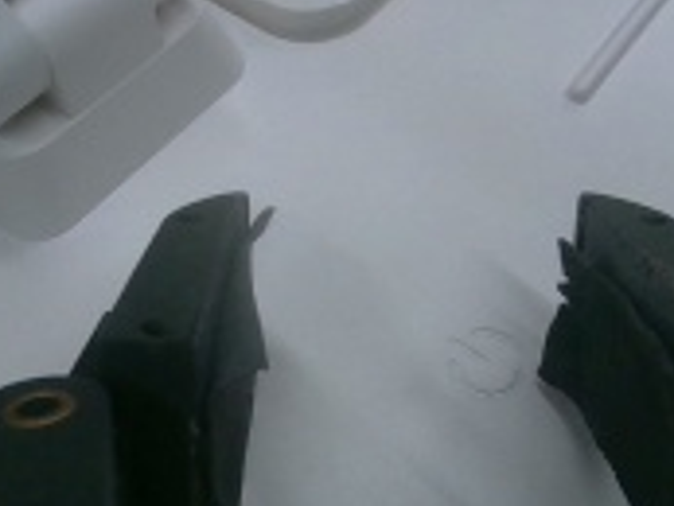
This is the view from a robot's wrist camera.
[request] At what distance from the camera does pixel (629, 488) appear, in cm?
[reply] 7.9cm.
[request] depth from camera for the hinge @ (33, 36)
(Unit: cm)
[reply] 10.6cm.
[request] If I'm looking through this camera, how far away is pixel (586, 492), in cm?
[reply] 10.2cm.
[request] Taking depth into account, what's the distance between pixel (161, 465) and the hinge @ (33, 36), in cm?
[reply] 6.2cm.
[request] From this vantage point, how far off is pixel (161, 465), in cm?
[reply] 7.1cm.
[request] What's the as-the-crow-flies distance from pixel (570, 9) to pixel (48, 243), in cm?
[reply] 9.6cm.
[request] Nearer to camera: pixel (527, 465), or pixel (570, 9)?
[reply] Pixel (527, 465).
